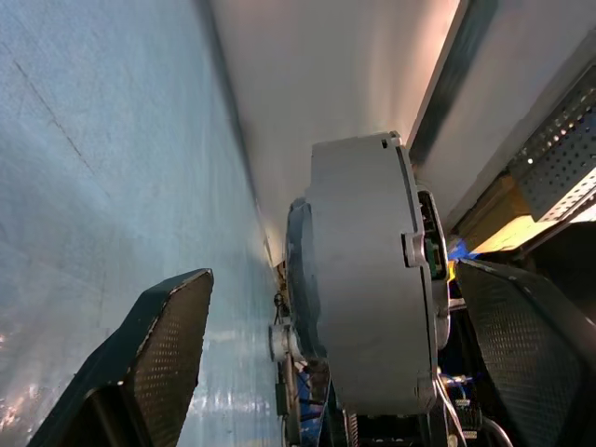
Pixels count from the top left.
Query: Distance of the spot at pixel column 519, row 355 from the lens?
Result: 7.5 cm.
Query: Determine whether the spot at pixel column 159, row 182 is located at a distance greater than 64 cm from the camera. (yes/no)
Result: No.
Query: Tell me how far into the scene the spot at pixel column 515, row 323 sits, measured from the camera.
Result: 7.6 cm.
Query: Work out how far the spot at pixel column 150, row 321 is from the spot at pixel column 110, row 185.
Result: 16.8 cm.
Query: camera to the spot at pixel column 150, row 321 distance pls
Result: 7.0 cm.
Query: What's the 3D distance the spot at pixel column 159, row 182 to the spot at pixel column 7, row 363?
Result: 19.1 cm.
